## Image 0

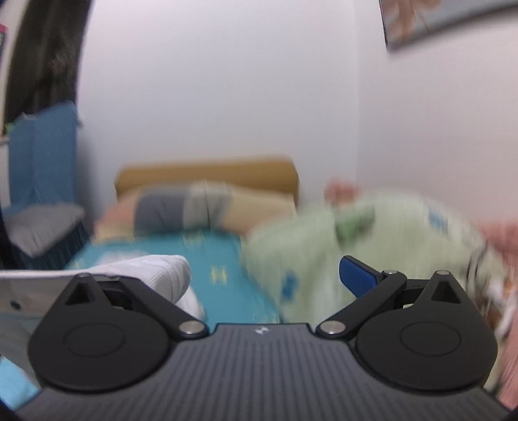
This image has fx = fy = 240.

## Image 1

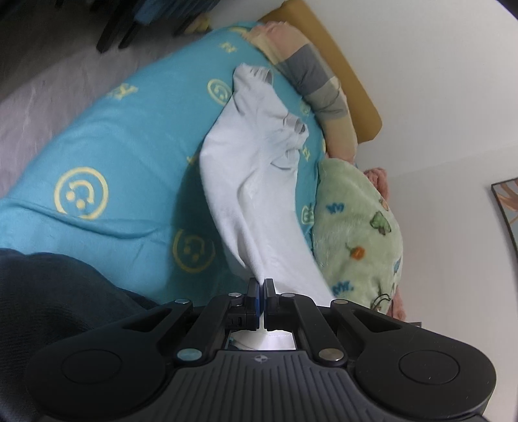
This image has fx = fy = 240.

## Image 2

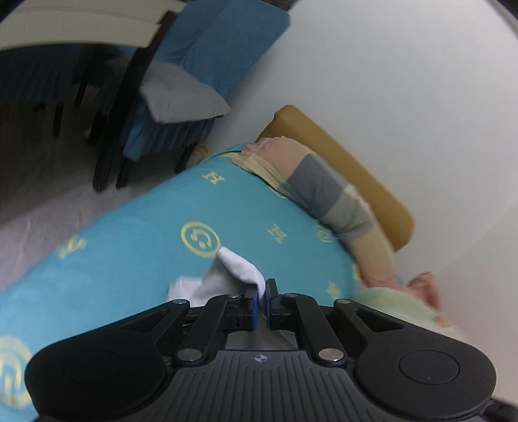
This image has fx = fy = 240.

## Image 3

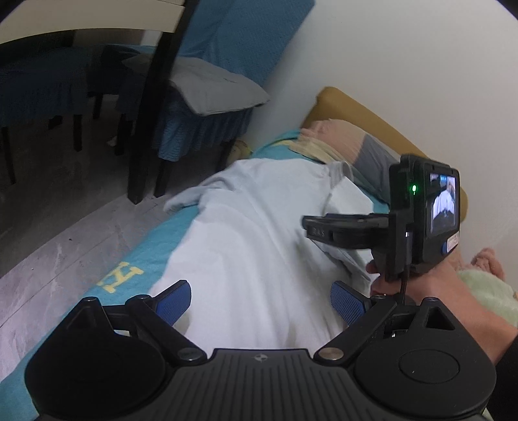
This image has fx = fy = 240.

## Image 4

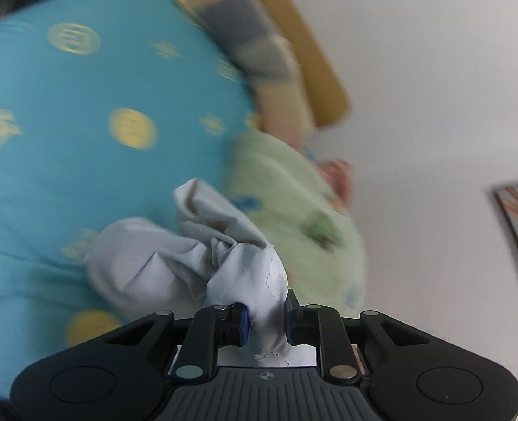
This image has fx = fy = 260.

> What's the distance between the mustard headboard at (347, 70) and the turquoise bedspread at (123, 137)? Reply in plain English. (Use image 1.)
Measured in 3D, the distance from the mustard headboard at (347, 70) to the turquoise bedspread at (123, 137) is 110.2 cm.
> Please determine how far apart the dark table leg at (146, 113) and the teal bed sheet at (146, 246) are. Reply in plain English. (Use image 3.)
From the dark table leg at (146, 113) to the teal bed sheet at (146, 246) it is 48.0 cm.
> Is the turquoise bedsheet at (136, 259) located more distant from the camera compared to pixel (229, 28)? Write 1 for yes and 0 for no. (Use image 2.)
0
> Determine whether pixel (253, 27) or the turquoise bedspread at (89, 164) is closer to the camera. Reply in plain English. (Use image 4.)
Comparing how far pixel (253, 27) and the turquoise bedspread at (89, 164) are from the camera, the nearer is the turquoise bedspread at (89, 164).
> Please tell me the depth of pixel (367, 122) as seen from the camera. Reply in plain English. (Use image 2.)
Pixel (367, 122) has a depth from the camera of 96.9 cm.
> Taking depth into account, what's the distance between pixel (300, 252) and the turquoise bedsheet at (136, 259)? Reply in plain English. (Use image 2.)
The estimated distance from the turquoise bedsheet at (136, 259) to pixel (300, 252) is 39.7 cm.
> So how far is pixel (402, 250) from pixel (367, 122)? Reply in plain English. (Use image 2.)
The Euclidean distance from pixel (402, 250) to pixel (367, 122) measures 69.2 cm.
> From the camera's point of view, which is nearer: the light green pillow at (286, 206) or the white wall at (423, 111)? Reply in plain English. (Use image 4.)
Of the light green pillow at (286, 206) and the white wall at (423, 111), nearest the camera position is the light green pillow.
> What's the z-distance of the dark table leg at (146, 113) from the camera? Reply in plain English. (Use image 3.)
Seen from the camera, the dark table leg at (146, 113) lies at a depth of 56.0 cm.
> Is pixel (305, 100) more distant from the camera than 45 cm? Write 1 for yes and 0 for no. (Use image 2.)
1
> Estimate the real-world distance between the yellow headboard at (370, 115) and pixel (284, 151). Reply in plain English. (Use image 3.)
The 3D distance between the yellow headboard at (370, 115) and pixel (284, 151) comes to 53.0 cm.
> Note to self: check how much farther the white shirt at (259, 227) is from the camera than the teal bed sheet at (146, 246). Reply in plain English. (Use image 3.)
The extra depth of the white shirt at (259, 227) over the teal bed sheet at (146, 246) is 5.1 cm.
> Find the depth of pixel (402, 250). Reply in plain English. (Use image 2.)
Pixel (402, 250) sits 113.7 cm from the camera.
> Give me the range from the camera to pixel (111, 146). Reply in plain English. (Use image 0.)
Pixel (111, 146) has a depth from the camera of 109.1 cm.
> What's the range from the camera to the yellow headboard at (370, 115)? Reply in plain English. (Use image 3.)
Along the camera's viewing axis, the yellow headboard at (370, 115) is 84.2 cm out.
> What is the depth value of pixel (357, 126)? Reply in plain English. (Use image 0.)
In camera coordinates, pixel (357, 126) has a depth of 118.0 cm.
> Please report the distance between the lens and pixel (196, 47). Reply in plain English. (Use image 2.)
The range from the camera to pixel (196, 47) is 87.5 cm.
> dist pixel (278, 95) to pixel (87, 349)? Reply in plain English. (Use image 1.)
Straight-line distance, pixel (278, 95) to pixel (87, 349): 76.4 cm.
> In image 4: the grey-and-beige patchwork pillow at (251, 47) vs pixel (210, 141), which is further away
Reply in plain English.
Of the two, the grey-and-beige patchwork pillow at (251, 47) and pixel (210, 141), the farther is the grey-and-beige patchwork pillow at (251, 47).
